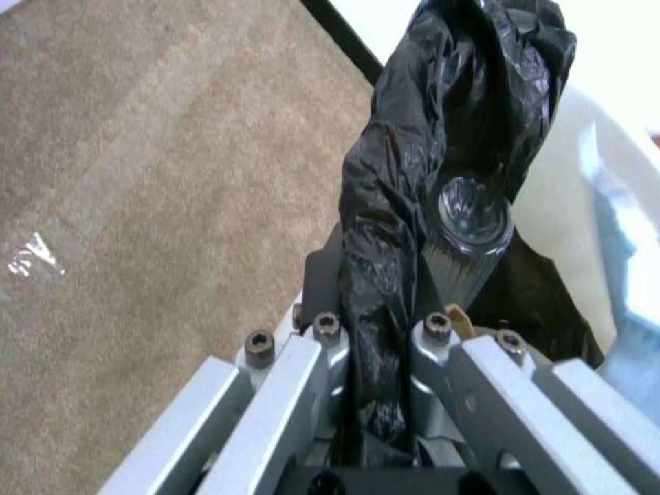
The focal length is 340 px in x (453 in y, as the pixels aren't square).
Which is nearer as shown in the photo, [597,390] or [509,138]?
[597,390]

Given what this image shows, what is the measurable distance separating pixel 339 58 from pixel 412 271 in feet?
2.79

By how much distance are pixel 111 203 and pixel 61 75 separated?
5.88 inches

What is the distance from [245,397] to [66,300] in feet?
1.44

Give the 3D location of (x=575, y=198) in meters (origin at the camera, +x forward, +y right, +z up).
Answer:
(0.206, 0.151, 0.022)

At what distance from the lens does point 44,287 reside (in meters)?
0.39

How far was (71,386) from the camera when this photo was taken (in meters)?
0.38

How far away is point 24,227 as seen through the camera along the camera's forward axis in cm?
39.9

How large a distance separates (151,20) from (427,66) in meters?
0.61

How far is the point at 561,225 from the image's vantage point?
0.22m

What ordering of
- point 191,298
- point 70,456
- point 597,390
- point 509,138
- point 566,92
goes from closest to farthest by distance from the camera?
point 597,390, point 509,138, point 566,92, point 70,456, point 191,298

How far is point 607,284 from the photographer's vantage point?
0.705 ft

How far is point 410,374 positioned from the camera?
91 millimetres

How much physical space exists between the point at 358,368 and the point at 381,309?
0.044 ft

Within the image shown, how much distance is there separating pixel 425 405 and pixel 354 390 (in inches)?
0.77

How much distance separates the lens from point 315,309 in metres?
0.10

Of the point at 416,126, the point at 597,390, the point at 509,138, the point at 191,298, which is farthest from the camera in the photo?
the point at 191,298

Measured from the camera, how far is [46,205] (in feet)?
1.37

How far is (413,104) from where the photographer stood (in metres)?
0.12

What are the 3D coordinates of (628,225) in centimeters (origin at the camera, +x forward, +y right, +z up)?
(19.4, 17.4, 0.9)

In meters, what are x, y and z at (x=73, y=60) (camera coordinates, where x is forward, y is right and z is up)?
(0.476, -0.365, 0.199)

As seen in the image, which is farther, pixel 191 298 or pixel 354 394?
pixel 191 298

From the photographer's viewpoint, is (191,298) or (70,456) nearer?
(70,456)
